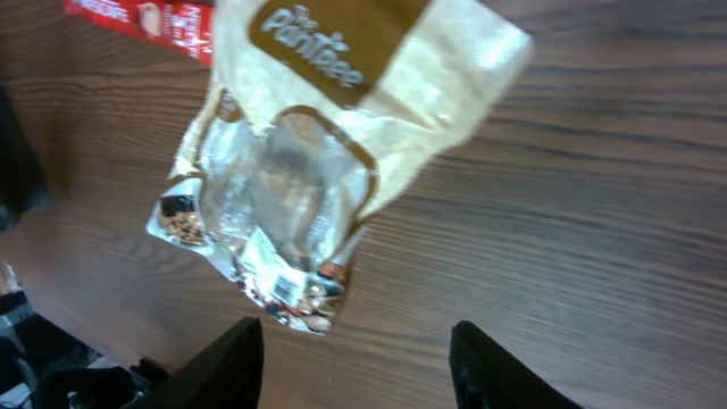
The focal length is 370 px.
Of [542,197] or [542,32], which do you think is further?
[542,197]

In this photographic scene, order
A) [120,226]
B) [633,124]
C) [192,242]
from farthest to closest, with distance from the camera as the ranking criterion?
[120,226]
[192,242]
[633,124]

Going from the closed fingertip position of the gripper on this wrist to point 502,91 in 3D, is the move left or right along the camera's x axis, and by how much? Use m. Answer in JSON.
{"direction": "right", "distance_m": 0.058}

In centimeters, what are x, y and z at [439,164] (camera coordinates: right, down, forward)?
(3.8, -1.9, 18.0)

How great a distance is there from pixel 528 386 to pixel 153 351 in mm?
529

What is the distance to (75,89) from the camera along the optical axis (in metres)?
0.33

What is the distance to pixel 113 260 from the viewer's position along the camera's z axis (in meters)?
0.43

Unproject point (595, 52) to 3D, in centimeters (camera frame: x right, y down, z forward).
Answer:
(8.6, -5.5, 13.3)

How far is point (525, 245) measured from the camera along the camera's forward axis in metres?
0.17

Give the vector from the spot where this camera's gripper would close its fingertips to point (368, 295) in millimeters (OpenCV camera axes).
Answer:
(6, 25, 143)

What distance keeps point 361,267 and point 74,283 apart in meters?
0.52

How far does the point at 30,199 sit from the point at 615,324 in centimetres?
58.4

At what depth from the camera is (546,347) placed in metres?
0.19

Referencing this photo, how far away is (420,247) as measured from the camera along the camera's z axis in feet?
0.67

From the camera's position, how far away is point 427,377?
0.784ft

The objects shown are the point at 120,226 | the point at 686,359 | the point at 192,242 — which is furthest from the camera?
the point at 120,226

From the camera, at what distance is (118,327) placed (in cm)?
50.4

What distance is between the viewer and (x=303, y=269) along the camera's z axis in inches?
8.53

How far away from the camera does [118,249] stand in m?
0.41

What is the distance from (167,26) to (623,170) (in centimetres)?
25.1

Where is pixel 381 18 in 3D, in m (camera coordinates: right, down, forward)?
(0.009, -0.077, 0.153)

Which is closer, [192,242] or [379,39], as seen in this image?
[379,39]

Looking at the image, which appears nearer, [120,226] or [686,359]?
[686,359]

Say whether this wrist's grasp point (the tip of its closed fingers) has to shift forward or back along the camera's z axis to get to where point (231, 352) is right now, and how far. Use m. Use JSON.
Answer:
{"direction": "back", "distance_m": 0.022}

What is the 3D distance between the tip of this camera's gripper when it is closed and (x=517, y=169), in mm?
109

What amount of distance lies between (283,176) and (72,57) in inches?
9.91

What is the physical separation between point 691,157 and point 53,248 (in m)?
0.68
